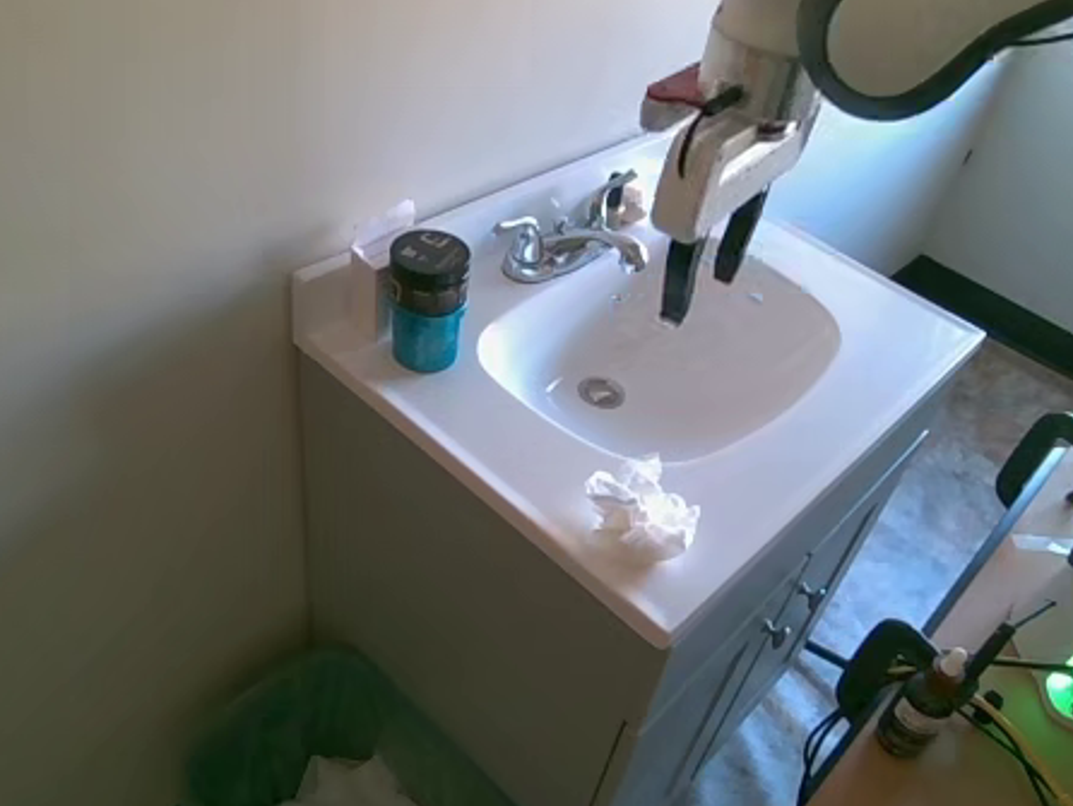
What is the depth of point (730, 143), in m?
0.653
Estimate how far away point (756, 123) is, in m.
0.678
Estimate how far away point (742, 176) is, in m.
0.704
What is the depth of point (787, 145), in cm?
75.6
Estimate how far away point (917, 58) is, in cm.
51.7
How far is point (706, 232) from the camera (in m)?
0.719
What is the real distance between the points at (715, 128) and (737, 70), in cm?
4.2
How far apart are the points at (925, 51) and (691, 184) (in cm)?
17.9
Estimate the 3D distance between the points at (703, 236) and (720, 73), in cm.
11.9
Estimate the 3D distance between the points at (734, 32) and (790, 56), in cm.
4.1
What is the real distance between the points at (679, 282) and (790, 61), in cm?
18.6
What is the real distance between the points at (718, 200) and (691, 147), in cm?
6.0
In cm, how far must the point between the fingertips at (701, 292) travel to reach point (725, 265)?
4.0
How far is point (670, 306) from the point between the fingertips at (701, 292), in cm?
5.0
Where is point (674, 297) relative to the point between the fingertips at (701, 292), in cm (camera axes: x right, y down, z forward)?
-3.0, 0.9, -4.5
